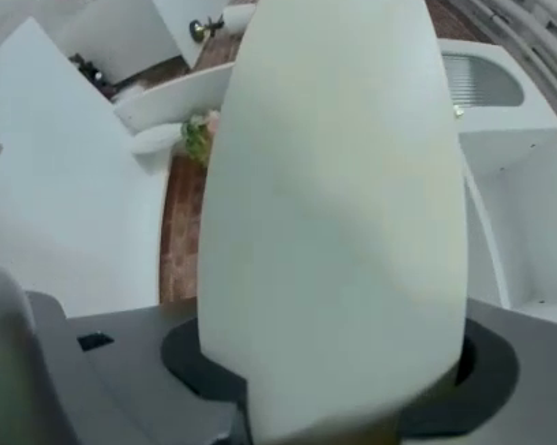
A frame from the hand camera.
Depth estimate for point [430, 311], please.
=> 4 centimeters.
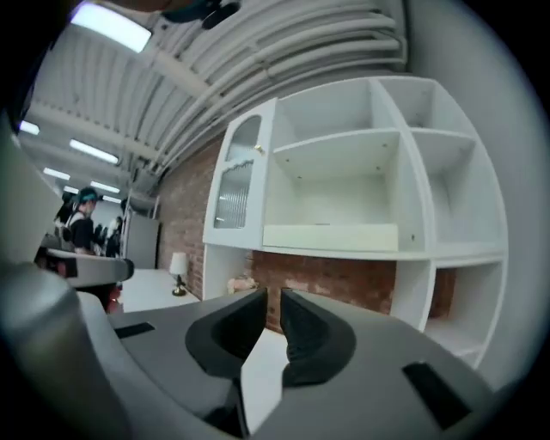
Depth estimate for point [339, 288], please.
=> 49 centimeters.
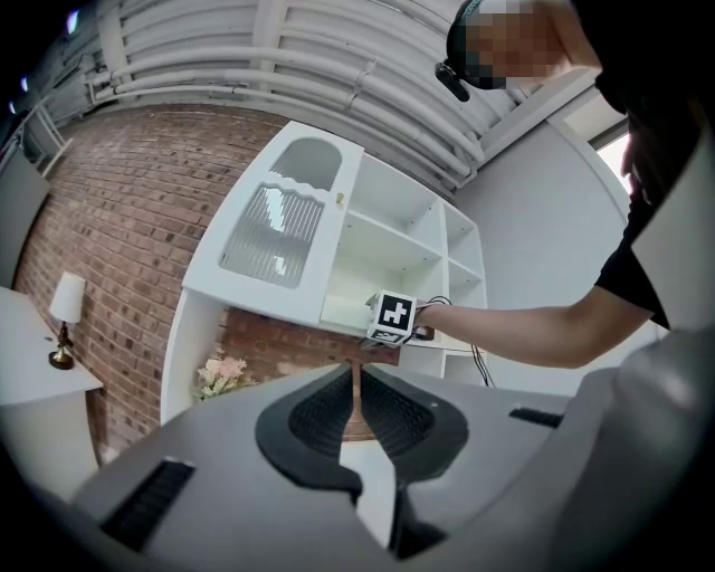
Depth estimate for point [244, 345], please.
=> 53 centimeters.
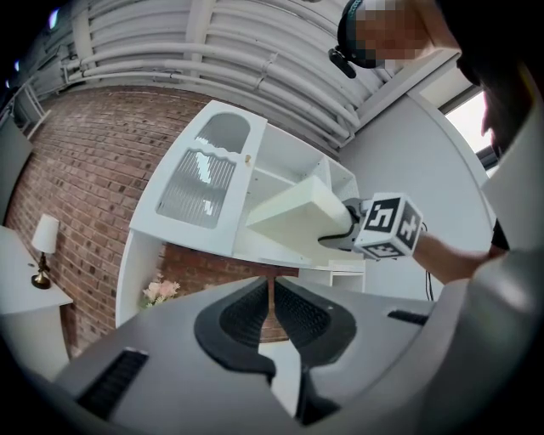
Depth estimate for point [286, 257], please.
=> 68 centimeters.
